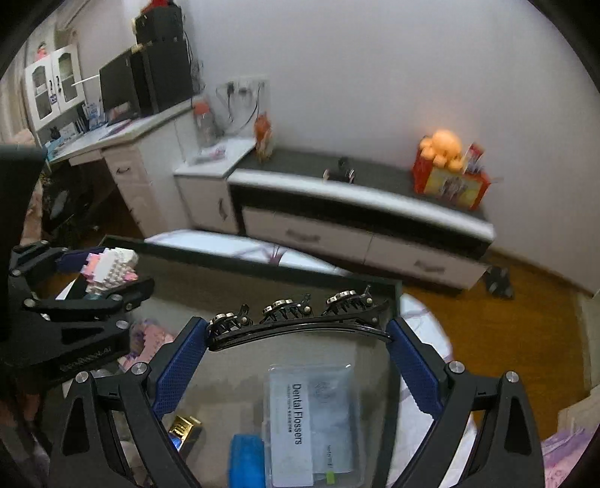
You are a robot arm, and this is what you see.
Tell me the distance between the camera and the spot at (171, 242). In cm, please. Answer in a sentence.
Looking through the camera, the spot at (171, 242) is about 25.7 centimetres away.
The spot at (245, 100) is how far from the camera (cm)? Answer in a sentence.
The depth of the spot at (245, 100) is 95.5 centimetres.
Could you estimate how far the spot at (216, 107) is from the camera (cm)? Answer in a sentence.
The depth of the spot at (216, 107) is 100.9 centimetres.
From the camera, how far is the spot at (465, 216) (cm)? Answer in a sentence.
In camera coordinates, the spot at (465, 216) has a depth of 77.5 centimetres.
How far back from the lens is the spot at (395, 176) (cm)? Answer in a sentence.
The camera is separated from the spot at (395, 176) by 94.3 centimetres.
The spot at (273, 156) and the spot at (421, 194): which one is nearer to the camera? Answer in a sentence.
For the spot at (273, 156) versus the spot at (421, 194), closer to the camera is the spot at (421, 194).
